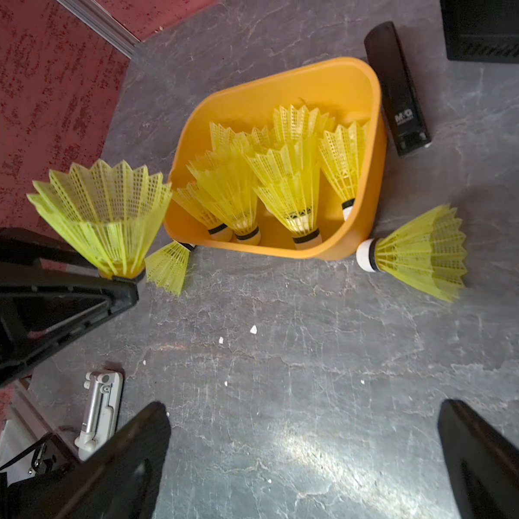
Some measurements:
**how far left or right do the fingers have to go to be in line with the orange storage box at x=280, y=85
Measure in centimeters. Tell me briefly.**
I'd say 2.5 cm left.

**Could you estimate how far the orange storage box at x=280, y=85 is from the camera (centimeters)? Tell me briefly.**
28.7 cm or so.

